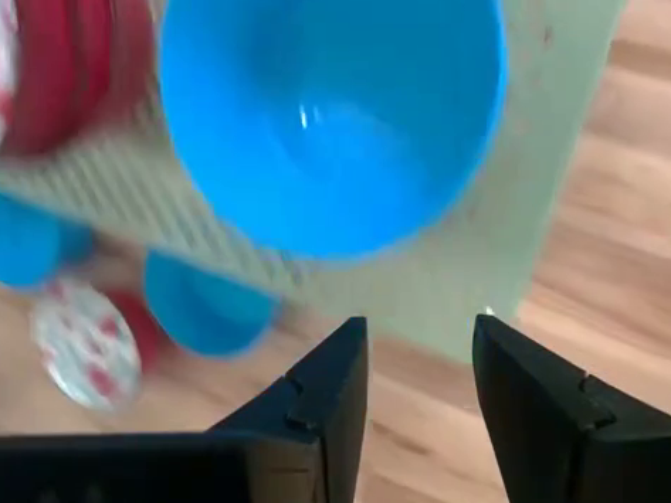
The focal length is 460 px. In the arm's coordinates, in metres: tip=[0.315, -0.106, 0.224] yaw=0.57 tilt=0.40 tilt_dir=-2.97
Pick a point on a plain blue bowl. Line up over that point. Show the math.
Plain blue bowl: at (318, 58)
Where the gripper would land: (487, 256)
Error right in the picture ≈ -0.063 m
Error up in the picture ≈ 0.078 m
Picture right, in the arm's axes = (cos(yaw), sin(yaw)) = (cos(0.57), sin(0.57)) = (0.842, 0.540)
Picture up, in the arm's axes = (-sin(yaw), cos(yaw)) = (-0.540, 0.842)
Move = error right × picture right + error up × picture up = -0.063 × (0.842, 0.540) + 0.078 × (-0.540, 0.842) = (-0.095, 0.032) m
New position = tip + move = (0.315, -0.106) + (-0.095, 0.032) = (0.220, -0.074) m
Distance to move = √((-0.095)² + 0.032²) = 0.100 m
Lined up already (within 0.02 m)? 0.100 ≥ 0.02, so no
